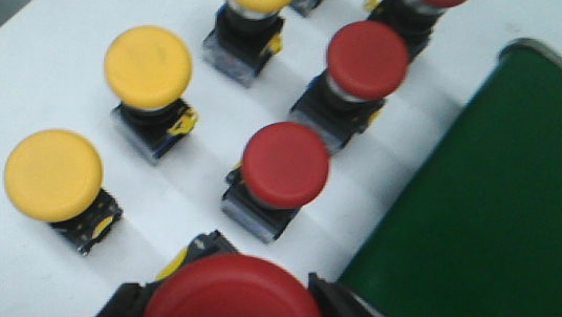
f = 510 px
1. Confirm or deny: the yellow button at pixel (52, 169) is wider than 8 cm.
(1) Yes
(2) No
2
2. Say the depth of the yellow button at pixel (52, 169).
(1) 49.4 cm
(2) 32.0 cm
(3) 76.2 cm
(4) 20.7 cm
4
